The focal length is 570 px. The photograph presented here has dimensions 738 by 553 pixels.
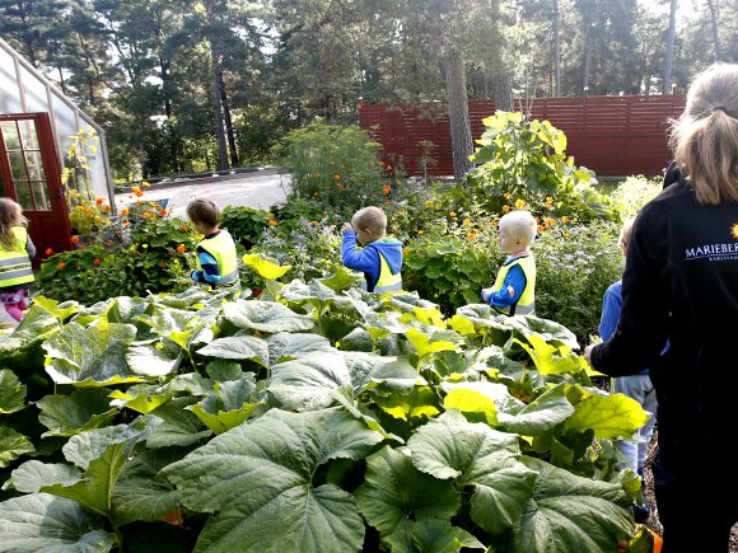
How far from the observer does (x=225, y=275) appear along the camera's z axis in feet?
14.5

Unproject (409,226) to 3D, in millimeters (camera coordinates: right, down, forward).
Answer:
(512, -616, 7035)

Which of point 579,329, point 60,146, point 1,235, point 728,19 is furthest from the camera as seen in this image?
point 728,19

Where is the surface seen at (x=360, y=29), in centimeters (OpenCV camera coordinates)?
(-16, -561, 1292)

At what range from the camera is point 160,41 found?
31657 millimetres

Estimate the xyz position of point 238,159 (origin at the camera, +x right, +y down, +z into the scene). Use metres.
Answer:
(-7.65, -6.95, 34.33)

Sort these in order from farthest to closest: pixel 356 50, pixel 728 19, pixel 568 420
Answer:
pixel 728 19, pixel 356 50, pixel 568 420

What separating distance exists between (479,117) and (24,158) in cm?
1102

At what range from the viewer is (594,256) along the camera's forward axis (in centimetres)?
456

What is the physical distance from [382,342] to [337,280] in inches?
21.0

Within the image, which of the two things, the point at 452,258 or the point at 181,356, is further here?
the point at 452,258

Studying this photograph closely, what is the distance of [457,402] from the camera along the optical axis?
1.18m

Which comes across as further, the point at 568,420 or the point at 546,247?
the point at 546,247

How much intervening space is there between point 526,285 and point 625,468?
196cm

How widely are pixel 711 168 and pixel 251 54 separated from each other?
3339 centimetres

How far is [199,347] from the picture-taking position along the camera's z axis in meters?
1.63

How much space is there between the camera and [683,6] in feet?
136

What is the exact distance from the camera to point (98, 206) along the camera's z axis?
7.66 m

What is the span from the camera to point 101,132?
10454 mm

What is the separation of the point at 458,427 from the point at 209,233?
3744mm

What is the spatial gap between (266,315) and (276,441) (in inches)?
28.1

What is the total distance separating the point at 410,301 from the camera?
2.13m

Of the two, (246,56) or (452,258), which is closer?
(452,258)
